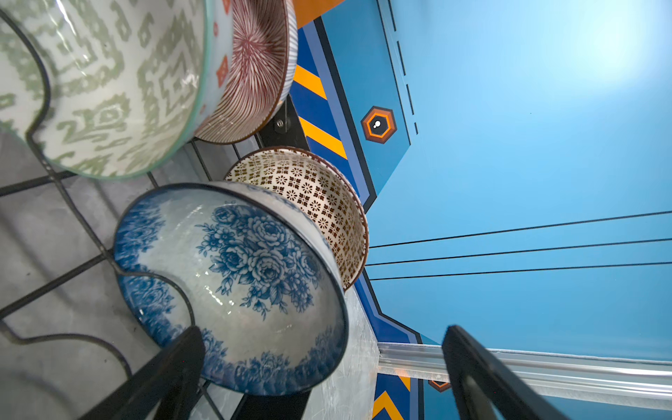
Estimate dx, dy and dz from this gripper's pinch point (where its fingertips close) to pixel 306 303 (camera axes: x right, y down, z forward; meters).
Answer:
(-0.012, 0.009, 0.054)

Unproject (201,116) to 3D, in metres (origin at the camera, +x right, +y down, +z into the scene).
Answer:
(-0.047, -0.031, 0.089)

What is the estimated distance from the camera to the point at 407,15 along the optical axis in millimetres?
256

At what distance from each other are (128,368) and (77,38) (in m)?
0.157

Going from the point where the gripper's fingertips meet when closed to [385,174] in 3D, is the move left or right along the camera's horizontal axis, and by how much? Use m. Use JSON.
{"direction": "right", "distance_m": 0.087}

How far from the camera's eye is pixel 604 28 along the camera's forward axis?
0.220m

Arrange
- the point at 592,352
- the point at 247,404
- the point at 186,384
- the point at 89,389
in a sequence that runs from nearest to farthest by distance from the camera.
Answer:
the point at 186,384, the point at 89,389, the point at 247,404, the point at 592,352

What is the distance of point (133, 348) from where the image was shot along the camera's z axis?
0.429 ft

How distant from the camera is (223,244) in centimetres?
15.2

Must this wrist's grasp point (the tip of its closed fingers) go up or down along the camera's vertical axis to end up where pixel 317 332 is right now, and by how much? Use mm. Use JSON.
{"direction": "down", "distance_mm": 18}

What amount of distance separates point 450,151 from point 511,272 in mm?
211

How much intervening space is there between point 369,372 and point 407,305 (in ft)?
0.431

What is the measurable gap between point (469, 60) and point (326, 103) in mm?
172

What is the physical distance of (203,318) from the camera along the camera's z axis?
0.482 ft

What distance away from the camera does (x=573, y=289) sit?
346mm

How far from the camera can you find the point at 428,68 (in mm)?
274

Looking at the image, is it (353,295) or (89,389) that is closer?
(89,389)

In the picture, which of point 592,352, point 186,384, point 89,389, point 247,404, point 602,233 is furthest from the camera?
point 592,352

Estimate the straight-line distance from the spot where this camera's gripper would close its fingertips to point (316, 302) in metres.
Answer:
0.049

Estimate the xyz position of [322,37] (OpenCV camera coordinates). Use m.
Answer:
(-0.006, -0.190, 0.290)

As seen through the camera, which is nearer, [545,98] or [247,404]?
[247,404]

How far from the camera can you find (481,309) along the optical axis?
16.27 inches

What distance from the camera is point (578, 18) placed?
0.221m

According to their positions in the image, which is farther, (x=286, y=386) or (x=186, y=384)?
(x=286, y=386)

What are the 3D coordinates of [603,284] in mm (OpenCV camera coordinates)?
(385, 106, 329)

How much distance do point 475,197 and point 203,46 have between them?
353mm

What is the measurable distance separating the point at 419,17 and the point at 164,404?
341 mm
